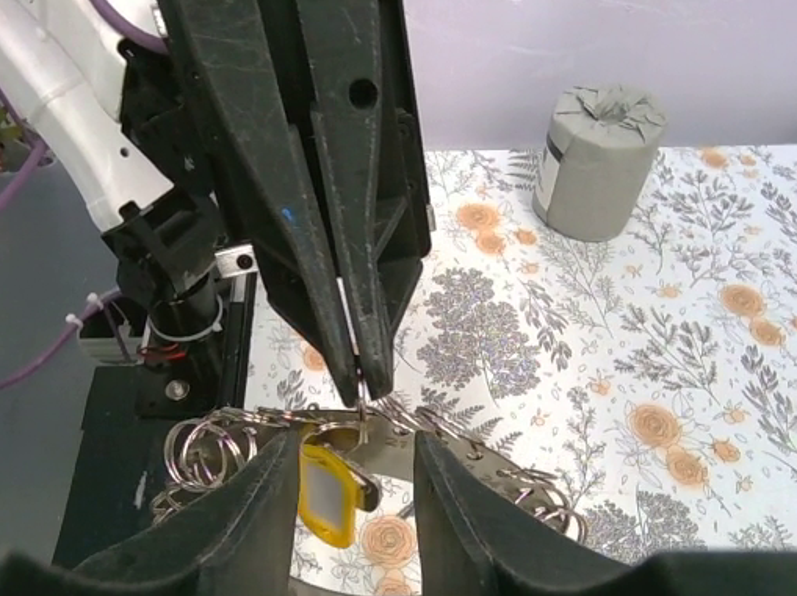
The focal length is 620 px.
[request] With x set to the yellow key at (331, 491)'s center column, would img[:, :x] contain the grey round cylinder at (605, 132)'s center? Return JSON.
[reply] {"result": "no"}
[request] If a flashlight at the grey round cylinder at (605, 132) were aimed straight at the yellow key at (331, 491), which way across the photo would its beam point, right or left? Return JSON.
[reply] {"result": "left"}
